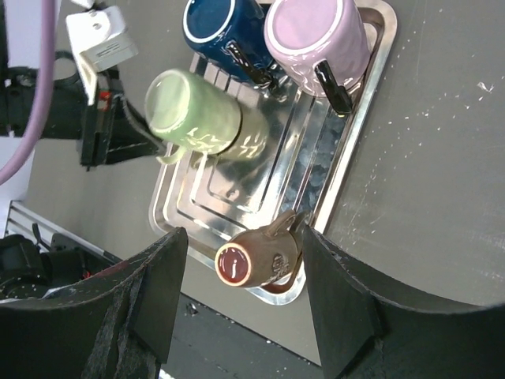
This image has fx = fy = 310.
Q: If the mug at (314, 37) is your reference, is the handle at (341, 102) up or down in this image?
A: Down
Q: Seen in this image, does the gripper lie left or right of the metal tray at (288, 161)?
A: Left
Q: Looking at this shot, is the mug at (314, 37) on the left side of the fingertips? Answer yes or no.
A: No
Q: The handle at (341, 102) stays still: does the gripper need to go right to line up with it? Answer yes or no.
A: Yes
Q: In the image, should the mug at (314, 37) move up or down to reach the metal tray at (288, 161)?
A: Down
